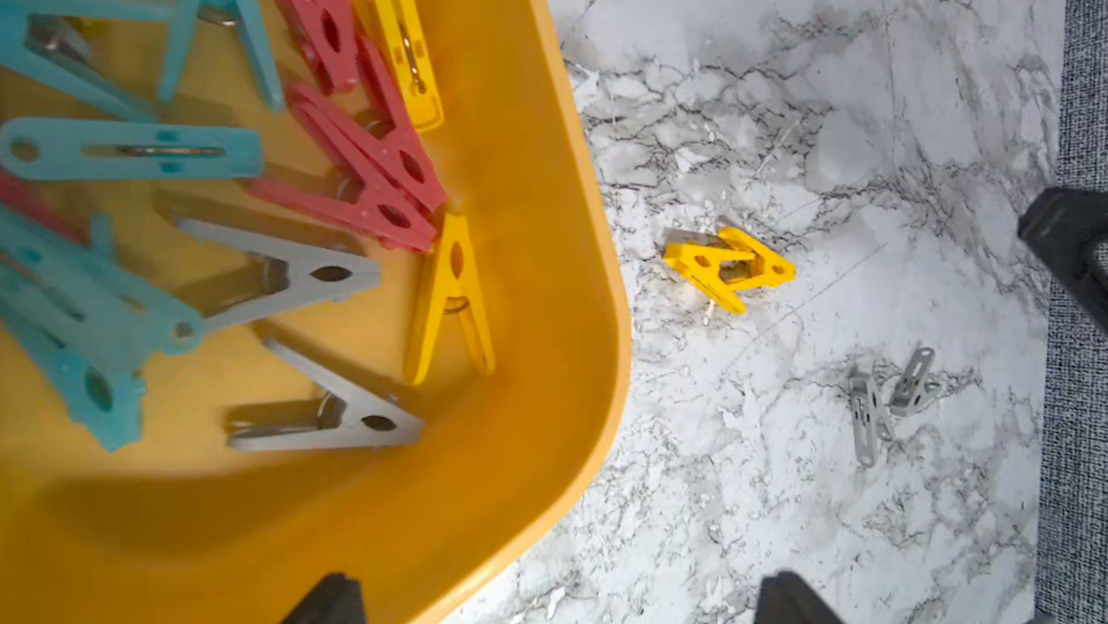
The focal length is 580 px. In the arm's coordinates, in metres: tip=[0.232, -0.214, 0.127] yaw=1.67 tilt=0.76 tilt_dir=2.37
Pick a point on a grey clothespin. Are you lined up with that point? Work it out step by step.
Grey clothespin: at (323, 272)
Going straight down, the gripper lands at: (356, 445)
Offset right in the picture ≈ -0.008 m
Offset up in the picture ≈ 0.050 m
Picture right, in the arm's axes = (cos(yaw), sin(yaw)) = (cos(1.67), sin(1.67)) = (-0.099, 0.995)
Picture up, in the arm's axes = (-sin(yaw), cos(yaw)) = (-0.995, -0.099)
Move = offset right * picture right + offset up * picture up = -0.008 * (-0.099, 0.995) + 0.050 * (-0.995, -0.099) = (-0.049, -0.013) m
Target = tip + move = (0.232, -0.214) + (-0.049, -0.013) = (0.183, -0.227) m
Distance to move = sqrt((-0.049)^2 + (-0.013)^2) = 0.051 m
Lined up (within 0.02 m)? 0.051 >= 0.02, so no
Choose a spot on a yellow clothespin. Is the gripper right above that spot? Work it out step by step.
Yellow clothespin: at (695, 261)
Going straight down, the gripper lands at: (356, 445)
Offset right in the picture ≈ 0.160 m
Offset up in the picture ≈ 0.052 m
Picture right, in the arm's axes = (cos(yaw), sin(yaw)) = (cos(1.67), sin(1.67)) = (-0.099, 0.995)
Picture up, in the arm's axes = (-sin(yaw), cos(yaw)) = (-0.995, -0.099)
Move = offset right * picture right + offset up * picture up = 0.160 * (-0.099, 0.995) + 0.052 * (-0.995, -0.099) = (-0.068, 0.154) m
Target = tip + move = (0.232, -0.214) + (-0.068, 0.154) = (0.164, -0.060) m
Distance to move = sqrt((-0.068)^2 + 0.154^2) = 0.168 m
Lined up (within 0.02 m)? 0.168 >= 0.02, so no
